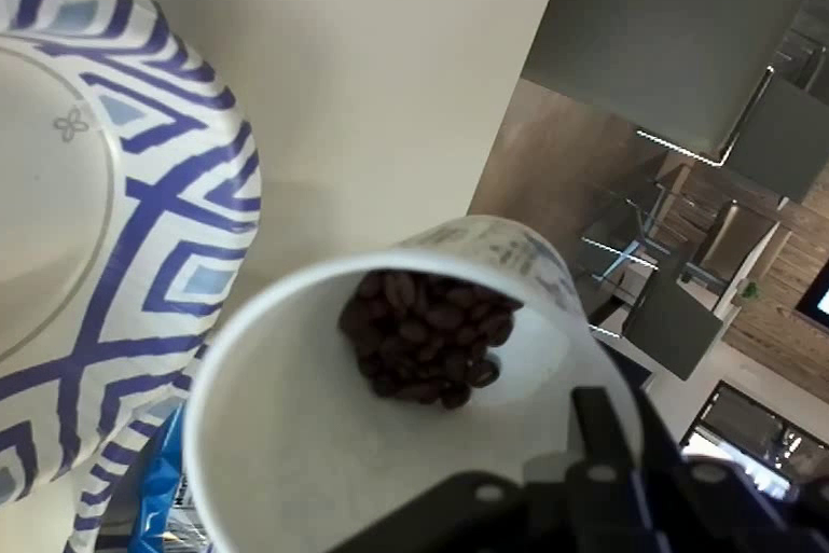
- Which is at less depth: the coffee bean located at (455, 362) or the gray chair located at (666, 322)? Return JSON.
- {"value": "coffee bean"}
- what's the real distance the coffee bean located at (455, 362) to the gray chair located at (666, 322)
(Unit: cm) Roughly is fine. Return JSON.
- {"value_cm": 329}
